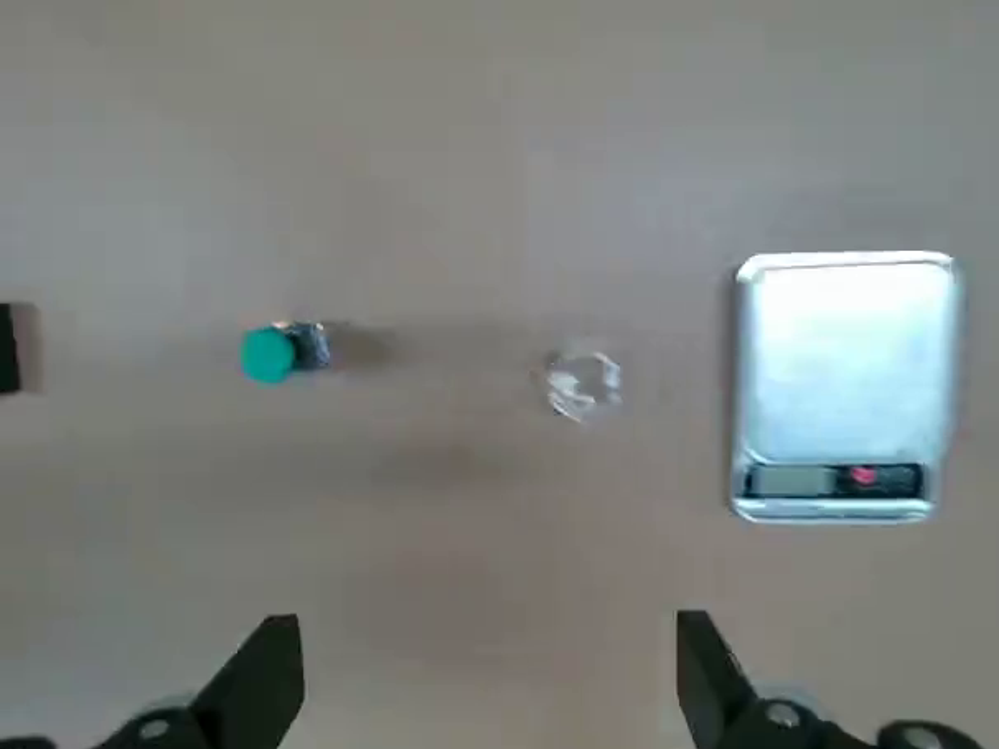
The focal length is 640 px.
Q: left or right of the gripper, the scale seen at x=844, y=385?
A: right
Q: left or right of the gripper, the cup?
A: right
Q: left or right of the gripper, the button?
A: left
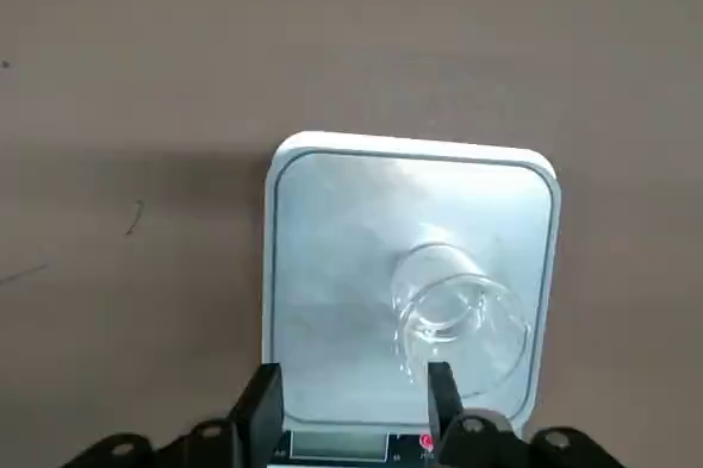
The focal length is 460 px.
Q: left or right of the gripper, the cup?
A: right
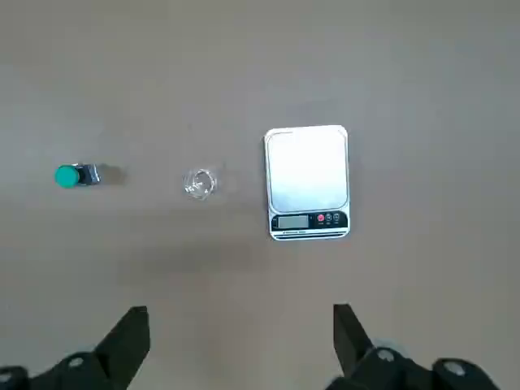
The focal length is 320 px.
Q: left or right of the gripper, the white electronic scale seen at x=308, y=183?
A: right
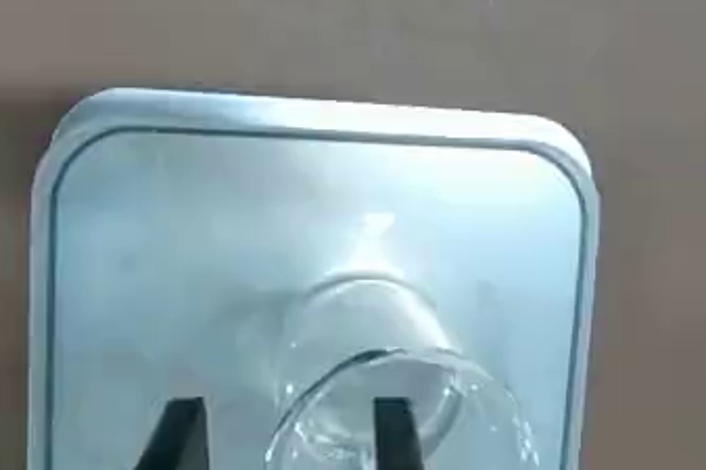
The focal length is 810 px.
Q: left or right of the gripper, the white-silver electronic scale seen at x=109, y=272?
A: left
